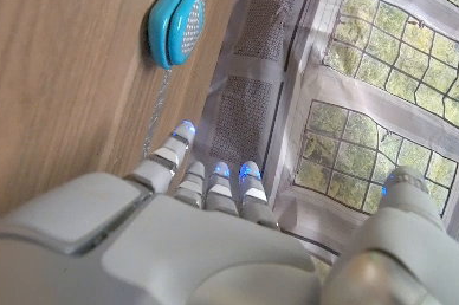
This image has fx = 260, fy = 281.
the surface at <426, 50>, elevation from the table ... 41 cm
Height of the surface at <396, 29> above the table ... 33 cm
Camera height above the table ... 11 cm
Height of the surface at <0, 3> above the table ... 0 cm
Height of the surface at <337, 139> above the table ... 27 cm
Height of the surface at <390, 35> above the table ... 32 cm
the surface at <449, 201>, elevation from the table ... 54 cm
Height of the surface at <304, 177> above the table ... 24 cm
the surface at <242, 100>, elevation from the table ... 7 cm
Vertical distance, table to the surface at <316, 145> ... 24 cm
